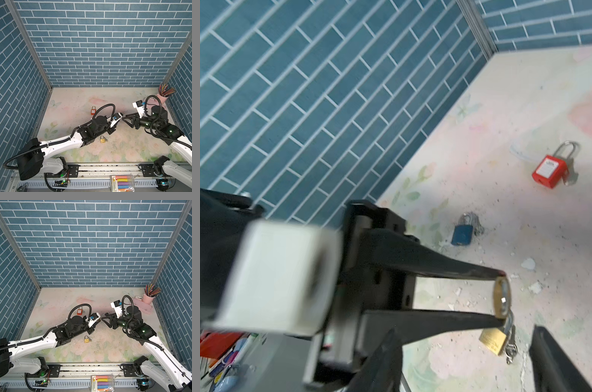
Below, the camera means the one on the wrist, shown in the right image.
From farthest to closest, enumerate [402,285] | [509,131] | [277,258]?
[509,131] > [402,285] > [277,258]

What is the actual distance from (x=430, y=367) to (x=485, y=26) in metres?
0.855

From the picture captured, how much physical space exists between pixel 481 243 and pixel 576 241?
157 millimetres

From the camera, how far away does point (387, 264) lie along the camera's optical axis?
153 millimetres

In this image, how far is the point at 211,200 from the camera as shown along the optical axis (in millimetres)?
100

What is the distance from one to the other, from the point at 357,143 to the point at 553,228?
0.567 metres

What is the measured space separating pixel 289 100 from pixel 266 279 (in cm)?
66.2

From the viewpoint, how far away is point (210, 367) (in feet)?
3.004

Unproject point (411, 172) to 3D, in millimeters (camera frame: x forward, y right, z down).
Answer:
(718, 51, -58)

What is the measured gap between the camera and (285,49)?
0.643 meters

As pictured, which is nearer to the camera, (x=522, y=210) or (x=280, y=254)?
(x=280, y=254)

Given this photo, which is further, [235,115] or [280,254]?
[235,115]

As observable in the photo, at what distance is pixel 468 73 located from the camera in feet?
2.668

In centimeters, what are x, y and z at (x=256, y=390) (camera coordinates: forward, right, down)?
(68.8, -30.2, 41.5)

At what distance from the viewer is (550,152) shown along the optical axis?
1.365 ft

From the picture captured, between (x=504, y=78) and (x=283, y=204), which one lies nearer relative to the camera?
(x=504, y=78)

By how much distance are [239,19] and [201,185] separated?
0.332 metres

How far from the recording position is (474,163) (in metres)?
0.553

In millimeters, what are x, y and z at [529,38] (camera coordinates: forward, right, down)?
(648, 372, -416)

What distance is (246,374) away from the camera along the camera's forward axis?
29.84 inches

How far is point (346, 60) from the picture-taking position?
688 mm

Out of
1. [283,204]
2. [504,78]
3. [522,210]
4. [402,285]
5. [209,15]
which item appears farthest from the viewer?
[283,204]

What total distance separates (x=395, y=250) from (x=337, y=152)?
63.3 centimetres
